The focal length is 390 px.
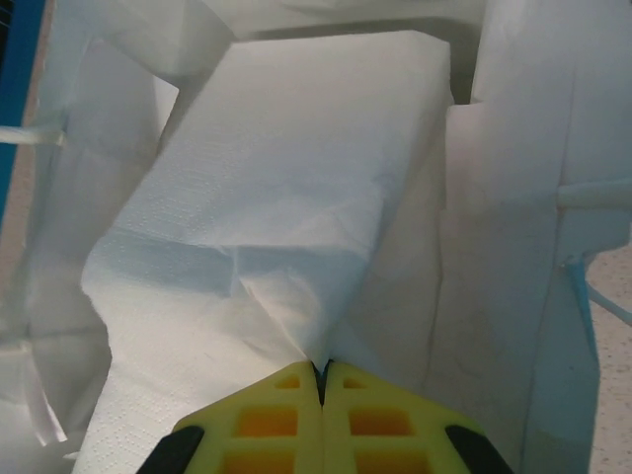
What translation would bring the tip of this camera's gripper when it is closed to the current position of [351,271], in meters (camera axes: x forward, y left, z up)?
(0.002, -0.007, 0.027)

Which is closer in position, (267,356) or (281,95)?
(267,356)

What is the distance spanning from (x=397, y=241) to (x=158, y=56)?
111 mm

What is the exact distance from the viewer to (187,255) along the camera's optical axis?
4.18 inches

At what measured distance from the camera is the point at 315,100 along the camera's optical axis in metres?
0.12

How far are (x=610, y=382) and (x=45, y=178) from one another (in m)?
0.36

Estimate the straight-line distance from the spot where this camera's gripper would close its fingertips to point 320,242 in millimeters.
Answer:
35

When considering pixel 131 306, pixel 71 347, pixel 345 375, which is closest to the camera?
pixel 345 375

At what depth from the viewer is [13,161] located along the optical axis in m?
0.52

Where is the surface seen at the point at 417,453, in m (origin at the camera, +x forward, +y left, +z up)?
(0.057, -0.015, -0.032)

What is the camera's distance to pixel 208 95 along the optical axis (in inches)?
5.03

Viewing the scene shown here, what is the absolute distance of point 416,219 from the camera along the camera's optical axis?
0.11 metres

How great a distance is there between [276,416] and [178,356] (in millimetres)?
45

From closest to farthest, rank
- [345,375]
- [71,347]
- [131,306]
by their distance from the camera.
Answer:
[345,375] < [131,306] < [71,347]

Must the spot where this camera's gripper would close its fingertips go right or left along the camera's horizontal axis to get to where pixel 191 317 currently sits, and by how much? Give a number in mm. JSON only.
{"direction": "left", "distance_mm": 34}

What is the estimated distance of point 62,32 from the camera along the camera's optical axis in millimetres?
112

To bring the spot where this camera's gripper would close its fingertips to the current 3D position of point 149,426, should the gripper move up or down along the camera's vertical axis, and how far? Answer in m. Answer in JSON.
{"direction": "down", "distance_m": 0.020}

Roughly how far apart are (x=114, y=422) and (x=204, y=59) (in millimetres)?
138

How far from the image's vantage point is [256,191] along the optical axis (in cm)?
10.9

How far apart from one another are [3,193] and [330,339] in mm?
610

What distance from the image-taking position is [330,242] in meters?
0.10

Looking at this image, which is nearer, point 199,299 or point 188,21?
point 199,299

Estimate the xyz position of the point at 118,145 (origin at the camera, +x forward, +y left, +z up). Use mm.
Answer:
(138, 72, 34)

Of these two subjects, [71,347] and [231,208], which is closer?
[231,208]

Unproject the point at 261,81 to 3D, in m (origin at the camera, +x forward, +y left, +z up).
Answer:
(0.125, 0.018, 0.052)

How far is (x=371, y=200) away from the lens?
10.0 cm

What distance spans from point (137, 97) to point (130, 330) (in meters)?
0.09
